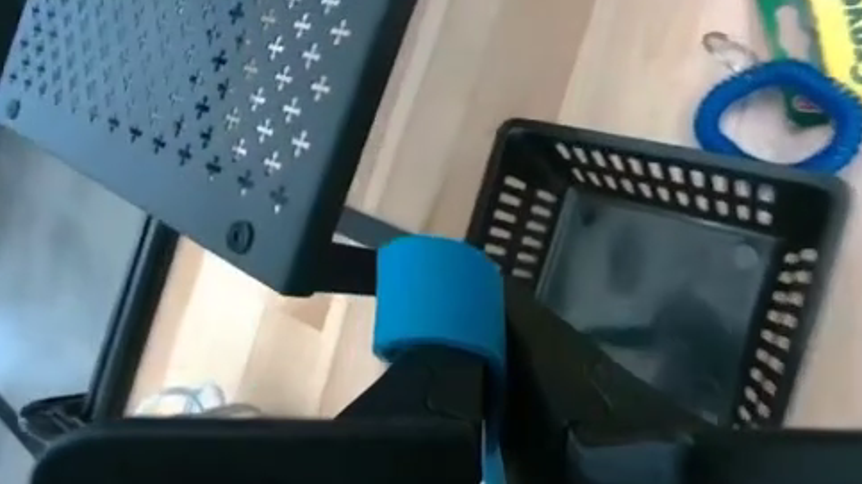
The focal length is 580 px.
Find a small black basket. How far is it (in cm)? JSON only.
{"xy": [670, 242], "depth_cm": 23.2}
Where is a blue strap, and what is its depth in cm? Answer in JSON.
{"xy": [439, 279], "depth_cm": 8.4}
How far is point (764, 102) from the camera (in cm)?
22.2
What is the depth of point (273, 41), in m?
0.171
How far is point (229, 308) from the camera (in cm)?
36.0
